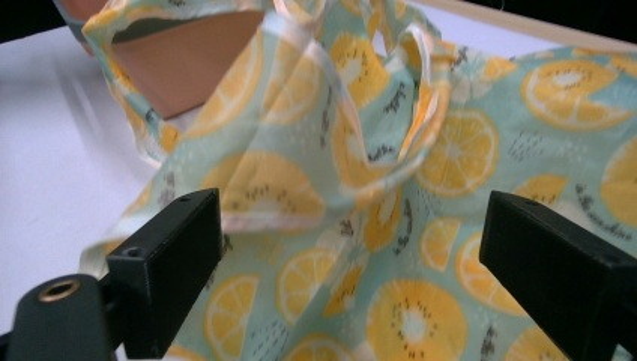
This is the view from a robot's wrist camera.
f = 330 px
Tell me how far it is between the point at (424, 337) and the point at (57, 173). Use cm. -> About 29.0 centimetres apart.
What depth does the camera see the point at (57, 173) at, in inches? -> It's roughly 10.2 inches from the lens.
